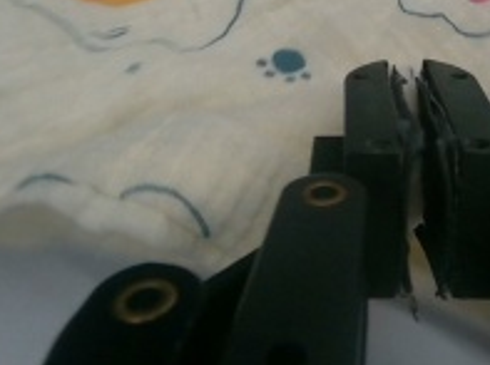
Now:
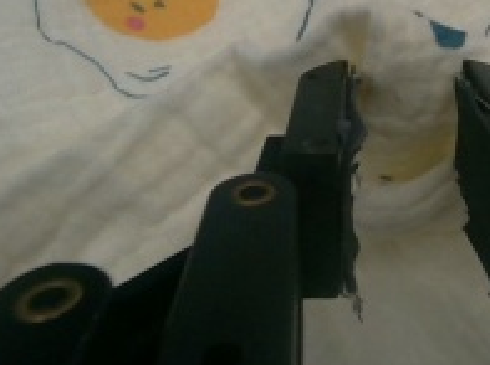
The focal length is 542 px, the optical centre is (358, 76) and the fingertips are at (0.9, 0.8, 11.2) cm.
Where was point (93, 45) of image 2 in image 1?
[59, 9]
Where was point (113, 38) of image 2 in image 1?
[76, 4]
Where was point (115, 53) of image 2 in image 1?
[79, 16]
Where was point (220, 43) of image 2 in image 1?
[171, 8]
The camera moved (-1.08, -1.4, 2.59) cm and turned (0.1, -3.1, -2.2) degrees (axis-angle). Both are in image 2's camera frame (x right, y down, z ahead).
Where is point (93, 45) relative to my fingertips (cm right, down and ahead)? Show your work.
In image 1: (59, 9)
Lens distortion: small
Corrected for the turn = (59, 9) rotated by (-0.1, 3.1, 2.2) degrees = (99, 1)
Parallax in y = 1 - 45 = -44 px
Pixels from centre = 1 - 76 = -75 px
Depth = (focal length * move down - pixels from centre * move ahead) / parallax = (542 * (-1.4) - (-75) * 2.59) / (-44) = (-758.8 - (-194.25)) / (-44) = -564.55 / (-44) = 12.8 cm
Right of the camera = (x - centre x) * depth / focal length = (93 - 358) * 12.8 / 542 = -6.3 cm
Down from the camera = (y - centre y) * depth / focal length = (45 - 76) * 12.8 / 542 = -0.7 cm
From the fingertips = (right, down, depth) - fingertips = (-6.3, -0.7, 12.8) - (0.9, 0.8, 11.2) = (-7.2, -1.5, 1.6) cm
Between the fingers? no
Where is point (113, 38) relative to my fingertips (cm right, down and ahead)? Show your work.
In image 1: (76, 4)
Lens distortion: small
Corrected for the turn = (76, 4) rotated by (-0.1, 3.1, 2.2) degrees = (115, -3)
Parallax in y = -3 - 38 = -41 px
Pixels from centre = -3 - 76 = -79 px
Depth = (focal length * move down - pixels from centre * move ahead) / parallax = (542 * (-1.4) - (-79) * 2.59) / (-41) = (-758.8 - (-204.61)) / (-41) = -554.19 / (-41) = 13.5 cm
Right of the camera = (x - centre x) * depth / focal length = (113 - 358) * 13.5 / 542 = -6.1 cm
Down from the camera = (y - centre y) * depth / focal length = (38 - 76) * 13.5 / 542 = -0.9 cm
From the fingertips = (right, down, depth) - fingertips = (-6.1, -0.9, 13.5) - (0.9, 0.8, 11.2) = (-7.0, -1.7, 2.3) cm
Between the fingers? no
